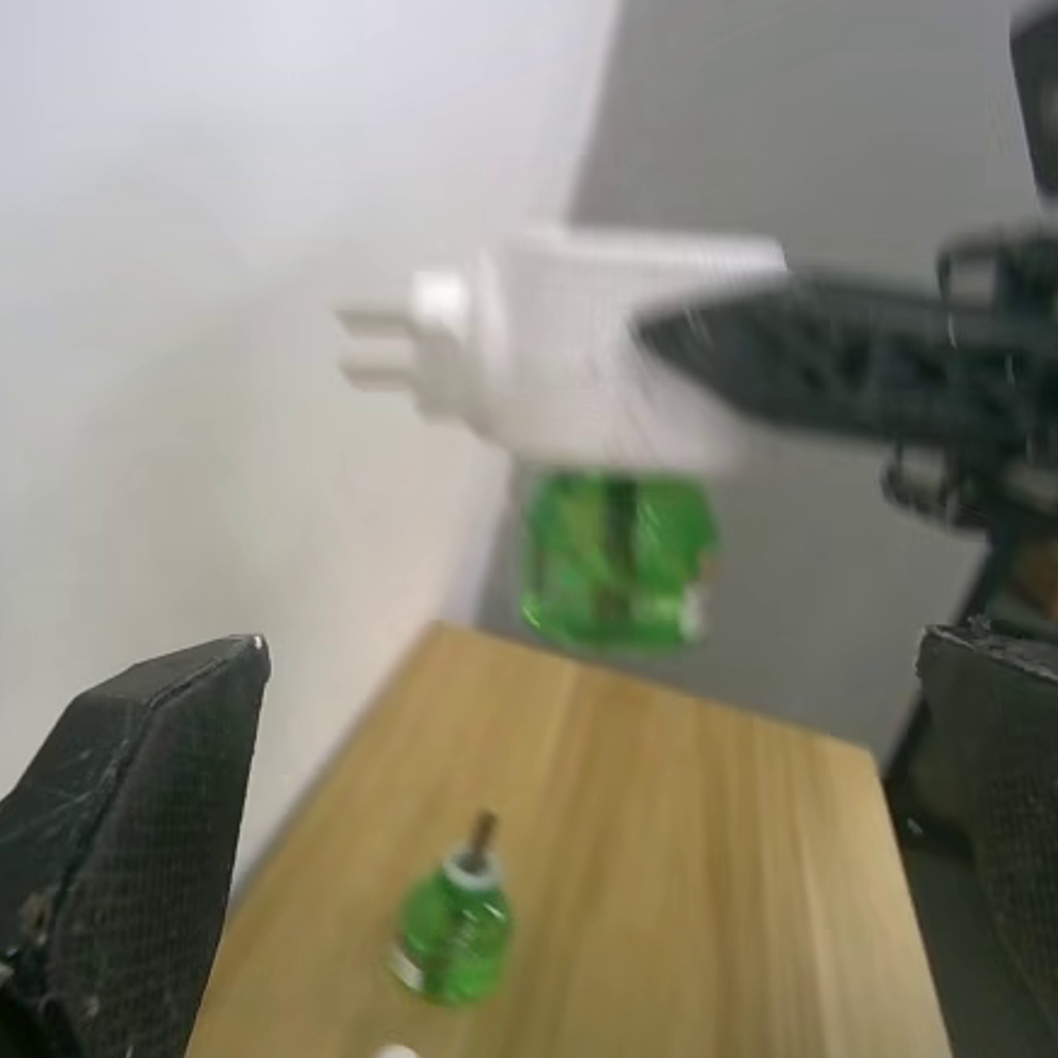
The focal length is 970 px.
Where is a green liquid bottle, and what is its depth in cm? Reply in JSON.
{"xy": [449, 955], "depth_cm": 33.5}
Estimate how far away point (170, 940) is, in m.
0.074
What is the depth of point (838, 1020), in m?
0.364
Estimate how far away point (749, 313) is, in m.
0.154
